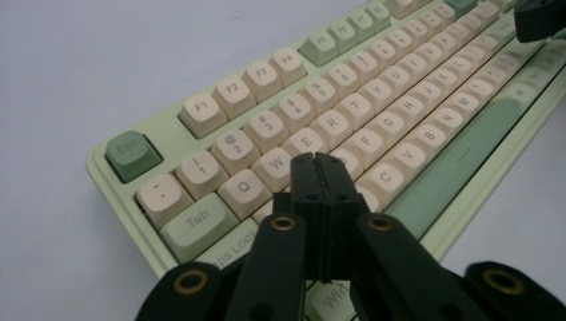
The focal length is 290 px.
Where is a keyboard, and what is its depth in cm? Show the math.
Location: (409, 90)
Endpoints: (91, 150), (544, 120)
Apparent span = √((544 − 91)² + (150 − 120)²) = 454 px
Physical span ≈ 24.7 cm
Distance from the camera = focal length × physical span / apparent span = 290 × 24.7 / 454 = 15.8 cm
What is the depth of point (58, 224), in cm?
14.5
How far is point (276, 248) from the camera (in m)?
0.063
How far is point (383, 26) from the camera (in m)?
0.201
